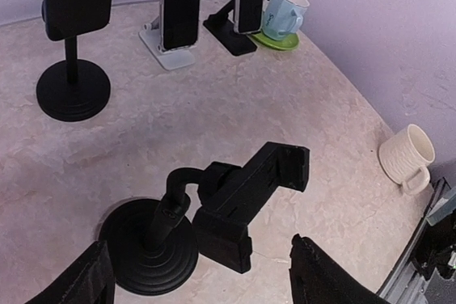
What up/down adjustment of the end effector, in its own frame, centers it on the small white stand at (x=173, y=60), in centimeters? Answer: 4.5 down
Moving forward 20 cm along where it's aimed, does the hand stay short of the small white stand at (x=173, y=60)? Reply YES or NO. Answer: YES
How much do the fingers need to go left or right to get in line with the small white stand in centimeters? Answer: 4.2 left
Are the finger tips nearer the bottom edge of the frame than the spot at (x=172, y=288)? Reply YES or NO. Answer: NO
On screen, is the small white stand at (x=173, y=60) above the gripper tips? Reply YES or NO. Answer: YES
